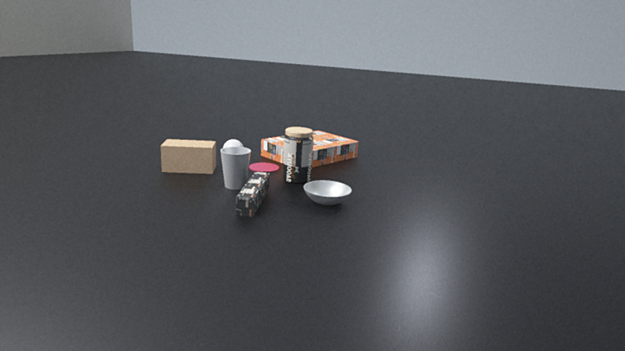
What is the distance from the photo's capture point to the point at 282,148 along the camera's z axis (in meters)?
1.443

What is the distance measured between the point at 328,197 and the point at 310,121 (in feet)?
3.660

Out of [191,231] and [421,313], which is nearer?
[421,313]

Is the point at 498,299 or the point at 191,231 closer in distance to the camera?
the point at 498,299

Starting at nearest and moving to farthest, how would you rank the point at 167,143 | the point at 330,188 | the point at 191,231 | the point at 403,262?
the point at 403,262 → the point at 191,231 → the point at 330,188 → the point at 167,143

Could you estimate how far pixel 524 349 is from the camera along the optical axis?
0.642 m

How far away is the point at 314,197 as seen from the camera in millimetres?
1103

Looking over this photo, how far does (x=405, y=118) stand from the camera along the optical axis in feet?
7.941

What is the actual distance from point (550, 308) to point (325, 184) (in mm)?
613

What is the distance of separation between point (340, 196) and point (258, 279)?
38.2cm

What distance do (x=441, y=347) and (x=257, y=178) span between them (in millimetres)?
650

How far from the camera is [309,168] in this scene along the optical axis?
1271 millimetres

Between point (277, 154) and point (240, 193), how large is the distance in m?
0.442

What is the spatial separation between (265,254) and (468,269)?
39.1cm

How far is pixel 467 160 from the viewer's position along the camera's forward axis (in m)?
1.642

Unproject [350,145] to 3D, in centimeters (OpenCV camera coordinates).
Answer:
(13.2, -10.5, 154.5)

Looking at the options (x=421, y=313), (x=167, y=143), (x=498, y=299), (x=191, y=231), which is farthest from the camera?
(x=167, y=143)

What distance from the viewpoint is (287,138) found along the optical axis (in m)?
1.238

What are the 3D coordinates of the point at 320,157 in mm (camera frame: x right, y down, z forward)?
(26, -58, 1450)

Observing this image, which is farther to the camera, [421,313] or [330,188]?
[330,188]

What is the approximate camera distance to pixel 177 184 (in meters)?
1.201

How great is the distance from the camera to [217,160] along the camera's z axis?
56.72 inches

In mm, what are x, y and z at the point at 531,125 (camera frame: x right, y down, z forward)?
(1197, -273, 2442)
